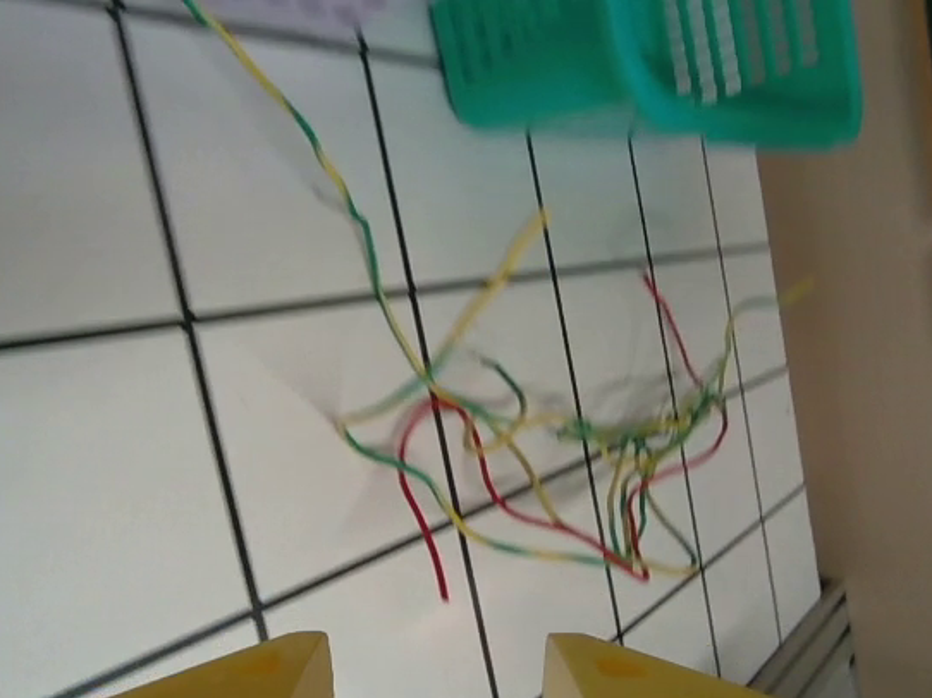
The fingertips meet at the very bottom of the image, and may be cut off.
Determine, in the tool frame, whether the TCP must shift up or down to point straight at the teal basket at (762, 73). Up.
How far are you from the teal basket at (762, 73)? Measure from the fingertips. About 42.9 cm.
